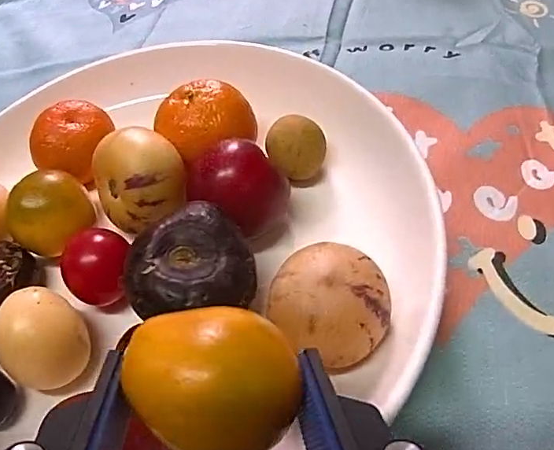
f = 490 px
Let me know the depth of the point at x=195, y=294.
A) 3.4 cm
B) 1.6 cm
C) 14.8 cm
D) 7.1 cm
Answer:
C
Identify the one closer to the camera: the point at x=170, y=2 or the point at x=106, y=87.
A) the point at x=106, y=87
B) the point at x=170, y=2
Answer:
A
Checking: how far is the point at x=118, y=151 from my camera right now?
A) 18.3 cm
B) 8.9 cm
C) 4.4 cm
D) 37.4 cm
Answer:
A
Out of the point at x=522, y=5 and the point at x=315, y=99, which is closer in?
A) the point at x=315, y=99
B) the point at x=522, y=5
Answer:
A
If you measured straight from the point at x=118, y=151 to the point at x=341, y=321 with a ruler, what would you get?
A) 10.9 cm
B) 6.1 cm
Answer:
A
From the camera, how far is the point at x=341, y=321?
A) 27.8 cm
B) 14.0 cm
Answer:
B
